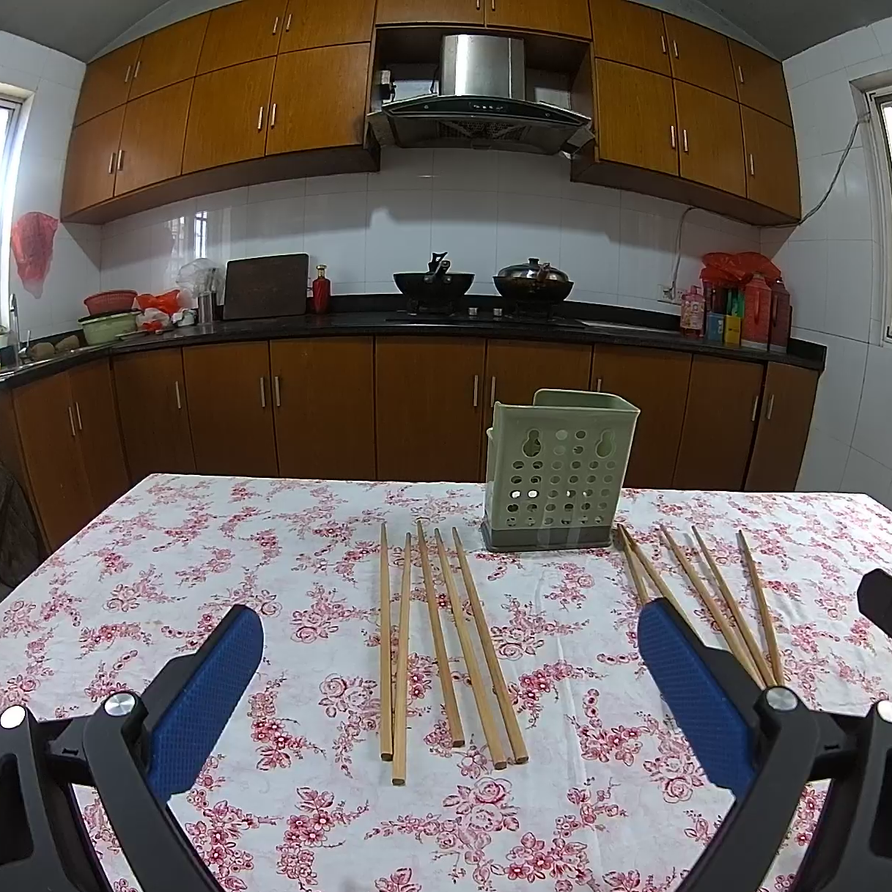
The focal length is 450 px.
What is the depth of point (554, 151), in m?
1.60
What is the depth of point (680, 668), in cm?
8.7
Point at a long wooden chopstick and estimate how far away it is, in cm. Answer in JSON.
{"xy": [498, 758], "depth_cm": 20.9}
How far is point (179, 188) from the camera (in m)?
1.44
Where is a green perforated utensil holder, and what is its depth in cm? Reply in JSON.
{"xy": [555, 465], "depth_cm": 38.7}
